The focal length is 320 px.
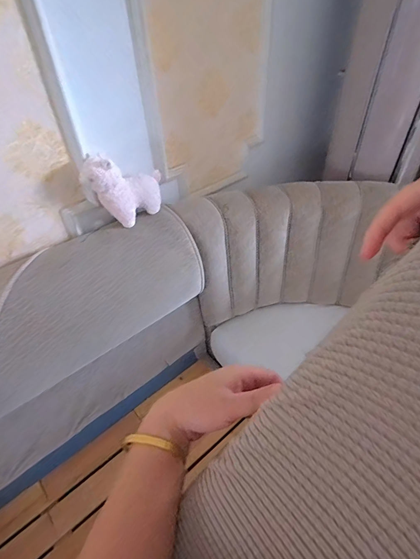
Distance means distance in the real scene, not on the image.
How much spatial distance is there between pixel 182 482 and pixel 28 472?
1013 millimetres

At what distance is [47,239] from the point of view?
0.93 meters

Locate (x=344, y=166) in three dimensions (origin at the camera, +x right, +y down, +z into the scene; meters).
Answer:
(0.568, -0.479, 1.337)

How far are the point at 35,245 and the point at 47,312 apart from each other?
22.1 centimetres

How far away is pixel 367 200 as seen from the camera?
1.12m

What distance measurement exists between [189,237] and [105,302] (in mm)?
324

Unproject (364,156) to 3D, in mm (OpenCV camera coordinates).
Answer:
(629, -501, 1294)

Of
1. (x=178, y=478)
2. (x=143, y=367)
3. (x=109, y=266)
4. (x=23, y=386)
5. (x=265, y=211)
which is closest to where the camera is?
(x=178, y=478)

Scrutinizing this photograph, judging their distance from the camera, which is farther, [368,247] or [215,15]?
[215,15]

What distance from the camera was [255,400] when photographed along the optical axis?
0.927ft

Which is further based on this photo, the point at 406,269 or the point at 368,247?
the point at 368,247

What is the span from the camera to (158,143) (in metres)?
1.02

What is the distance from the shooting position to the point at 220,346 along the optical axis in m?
1.32

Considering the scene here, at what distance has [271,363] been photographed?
133.2 cm

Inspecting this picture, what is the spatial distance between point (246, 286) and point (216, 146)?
1.736 feet

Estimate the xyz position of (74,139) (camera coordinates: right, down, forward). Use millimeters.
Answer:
(-358, -370, 846)

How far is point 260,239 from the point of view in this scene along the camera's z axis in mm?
1135

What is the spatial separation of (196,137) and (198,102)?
0.378 ft

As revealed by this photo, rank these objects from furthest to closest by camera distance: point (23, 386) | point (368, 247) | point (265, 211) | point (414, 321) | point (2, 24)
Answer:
point (265, 211) > point (23, 386) > point (2, 24) > point (368, 247) > point (414, 321)

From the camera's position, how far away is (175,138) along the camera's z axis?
104.8 cm

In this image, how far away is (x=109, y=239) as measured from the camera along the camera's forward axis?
935 mm

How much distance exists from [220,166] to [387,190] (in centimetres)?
60.0

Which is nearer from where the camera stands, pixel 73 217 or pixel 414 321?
pixel 414 321
